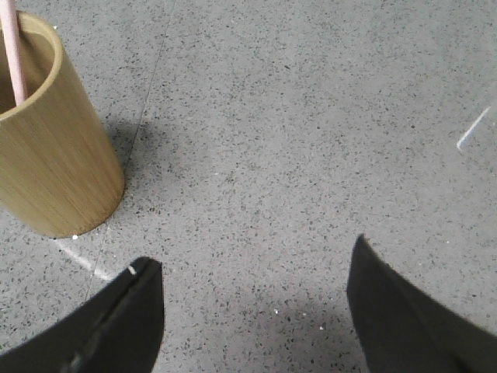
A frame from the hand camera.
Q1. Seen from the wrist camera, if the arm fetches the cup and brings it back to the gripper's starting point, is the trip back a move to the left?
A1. No.

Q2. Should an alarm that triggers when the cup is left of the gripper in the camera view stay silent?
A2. No.

